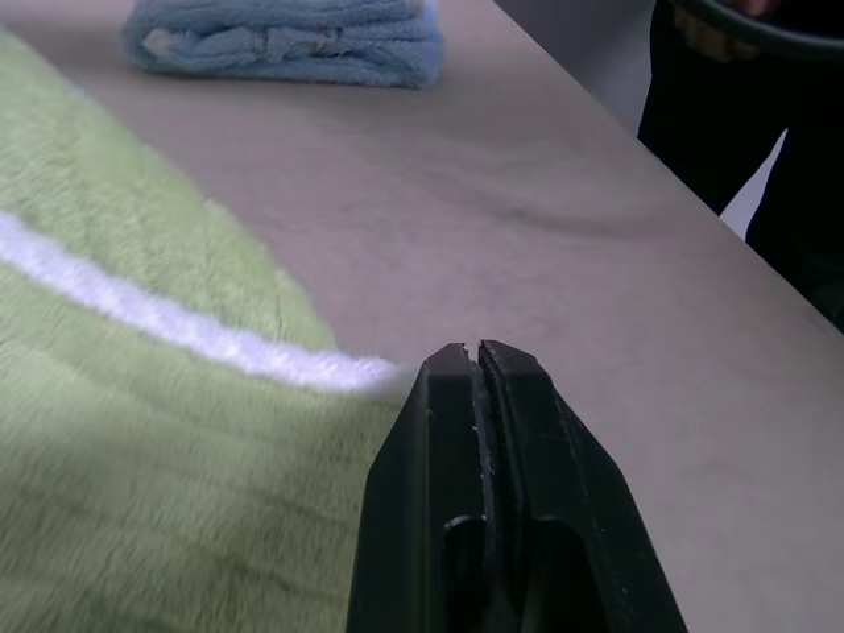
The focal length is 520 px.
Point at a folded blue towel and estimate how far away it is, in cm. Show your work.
Location: (289, 38)
Edges: (123, 44), (443, 44)
Apparent size = 443 - 123 = 320 px
Actual size: about 15.4 cm
Distance from the camera = focal length * actual size / apparent size = 520 * 15.4 / 320 = 25.0 cm
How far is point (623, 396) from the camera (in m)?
0.135
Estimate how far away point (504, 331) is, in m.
0.147
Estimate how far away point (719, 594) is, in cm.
10.0
